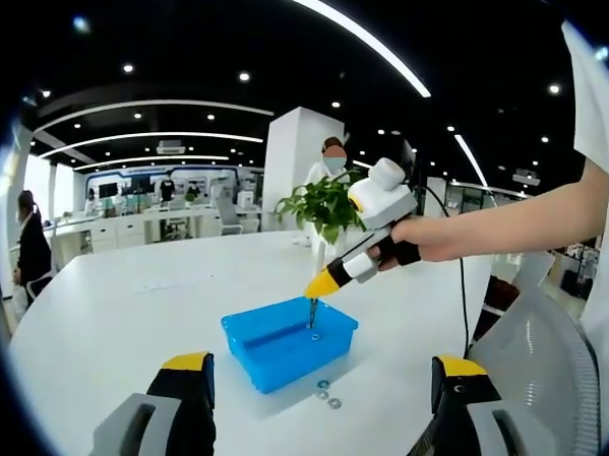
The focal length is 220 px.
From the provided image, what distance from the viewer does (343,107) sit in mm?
2983

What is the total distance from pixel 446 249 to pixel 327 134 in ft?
10.43

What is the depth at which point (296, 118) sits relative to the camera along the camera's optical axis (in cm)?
283.3

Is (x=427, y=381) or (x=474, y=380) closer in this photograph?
(x=474, y=380)

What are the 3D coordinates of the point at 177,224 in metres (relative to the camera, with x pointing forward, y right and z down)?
(3.875, -2.621, -0.133)

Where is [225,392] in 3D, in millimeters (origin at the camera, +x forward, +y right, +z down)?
(191, -103, 193)

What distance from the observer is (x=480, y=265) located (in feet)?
2.54

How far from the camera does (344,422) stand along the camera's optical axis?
155mm

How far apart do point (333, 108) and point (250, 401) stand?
3.58m

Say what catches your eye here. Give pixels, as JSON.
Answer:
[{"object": "strip light", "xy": [379, 52]}]

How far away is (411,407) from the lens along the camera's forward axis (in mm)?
162

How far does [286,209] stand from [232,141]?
15.171 feet

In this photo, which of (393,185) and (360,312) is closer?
(393,185)

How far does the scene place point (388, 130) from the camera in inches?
135.59

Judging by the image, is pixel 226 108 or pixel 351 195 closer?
pixel 351 195

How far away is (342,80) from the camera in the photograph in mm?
2325

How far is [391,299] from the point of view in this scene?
467 millimetres

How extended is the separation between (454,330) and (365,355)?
8.31 inches
